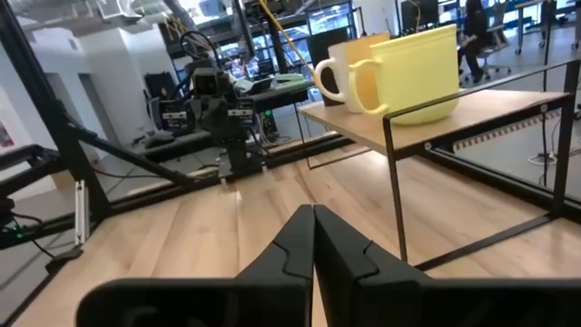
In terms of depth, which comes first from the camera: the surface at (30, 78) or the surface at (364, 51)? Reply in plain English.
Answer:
The surface at (364, 51) is nearer the lens.
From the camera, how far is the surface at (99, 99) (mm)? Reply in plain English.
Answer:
It's about 4478 mm away.
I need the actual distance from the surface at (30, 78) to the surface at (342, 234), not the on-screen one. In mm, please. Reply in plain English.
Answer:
Approximately 793 mm.
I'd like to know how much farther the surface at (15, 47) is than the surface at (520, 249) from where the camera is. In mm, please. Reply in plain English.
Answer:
267 mm behind.
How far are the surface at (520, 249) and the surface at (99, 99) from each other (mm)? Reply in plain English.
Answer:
~5323 mm
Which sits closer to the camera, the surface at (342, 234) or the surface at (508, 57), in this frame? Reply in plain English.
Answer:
The surface at (342, 234).
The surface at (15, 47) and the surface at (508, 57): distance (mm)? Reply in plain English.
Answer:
Just about 4245 mm.
